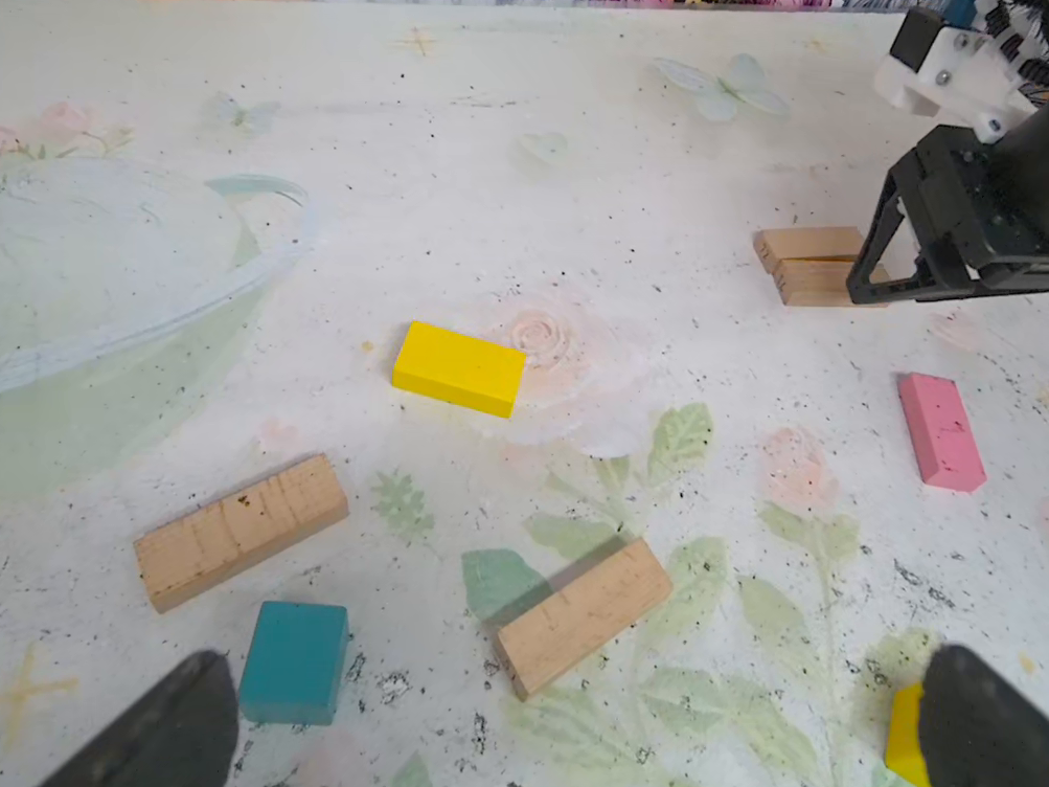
[INFO] Distance (the pink block at pixel (938,426), the yellow block at pixel (457,369)): 26.4 cm
[INFO] farther target (the teal block at pixel (290,678), the yellow block at pixel (457,369)): the yellow block
[INFO] width of the teal block at pixel (290,678) in scene: 3.1 cm
[INFO] the pink block at pixel (938,426) camera range: 39.0 cm
